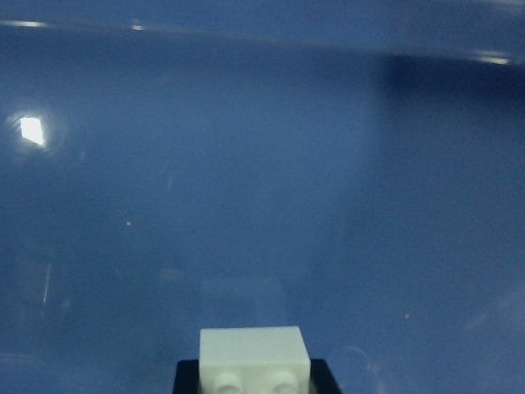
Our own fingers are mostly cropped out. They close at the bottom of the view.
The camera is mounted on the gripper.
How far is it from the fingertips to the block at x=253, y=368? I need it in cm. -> About 2.9 centimetres
